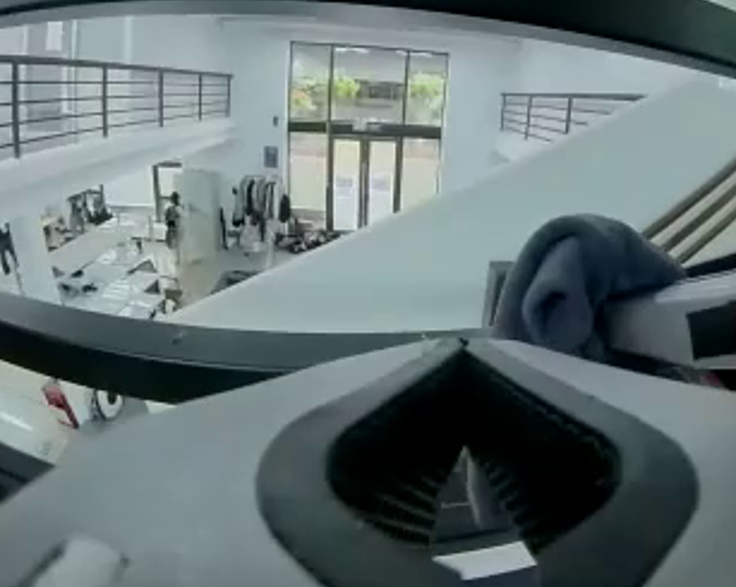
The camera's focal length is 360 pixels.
Could you check if the spot at column 427, row 257 is closer to the camera than 3 metres? Yes or no?
=> Yes
Report the depth value at the spot at column 667, row 185.
=> 1.53 metres
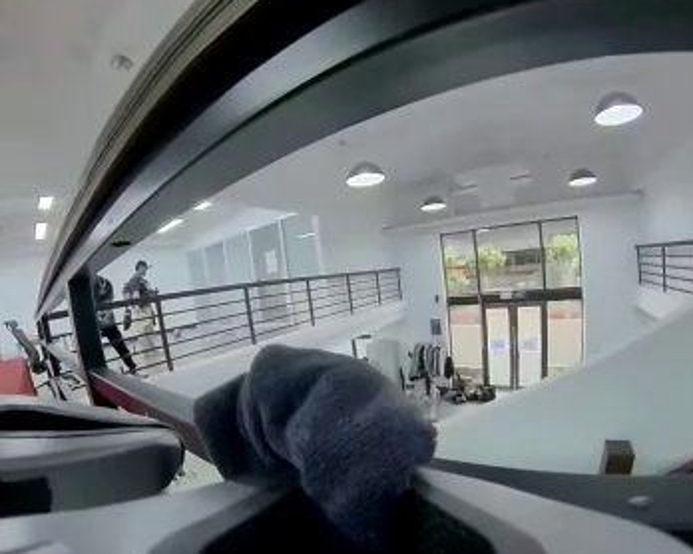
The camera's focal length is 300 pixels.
Could you check if the spot at column 514, row 317 is closer to the camera than 5 metres? Yes or no?
=> No
Report the depth value at the spot at column 486, row 371.
=> 7.67 metres
